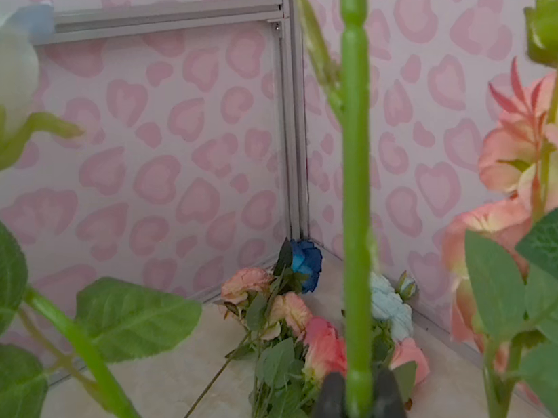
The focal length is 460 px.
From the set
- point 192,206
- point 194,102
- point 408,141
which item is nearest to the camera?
point 408,141

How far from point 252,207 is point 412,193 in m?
0.308

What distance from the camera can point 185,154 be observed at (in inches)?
28.44

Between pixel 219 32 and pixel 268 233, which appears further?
pixel 268 233

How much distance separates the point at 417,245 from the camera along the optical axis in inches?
25.54

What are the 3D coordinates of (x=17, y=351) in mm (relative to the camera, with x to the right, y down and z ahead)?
(-73, 37, 153)

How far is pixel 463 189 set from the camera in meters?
0.550

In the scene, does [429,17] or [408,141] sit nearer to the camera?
[429,17]

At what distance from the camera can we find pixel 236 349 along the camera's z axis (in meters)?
0.642

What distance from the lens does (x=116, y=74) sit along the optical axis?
24.62 inches

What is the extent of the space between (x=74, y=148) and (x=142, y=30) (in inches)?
6.69

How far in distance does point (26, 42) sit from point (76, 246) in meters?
0.581

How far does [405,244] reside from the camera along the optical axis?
66.9 cm

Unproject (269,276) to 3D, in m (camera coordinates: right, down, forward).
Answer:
(-0.007, 0.084, 0.668)

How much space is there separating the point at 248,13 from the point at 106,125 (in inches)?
9.59

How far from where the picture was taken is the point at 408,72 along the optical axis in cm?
56.2

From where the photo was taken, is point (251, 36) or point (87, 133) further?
point (251, 36)

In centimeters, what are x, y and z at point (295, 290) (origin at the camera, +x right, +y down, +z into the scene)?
(3.0, 10.5, 67.1)

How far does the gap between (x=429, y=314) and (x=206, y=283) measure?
379mm

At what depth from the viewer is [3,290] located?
0.487ft

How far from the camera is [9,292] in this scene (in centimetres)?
14.9

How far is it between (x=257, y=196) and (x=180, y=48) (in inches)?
10.91

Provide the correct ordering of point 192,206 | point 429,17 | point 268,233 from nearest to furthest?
point 429,17 < point 192,206 < point 268,233
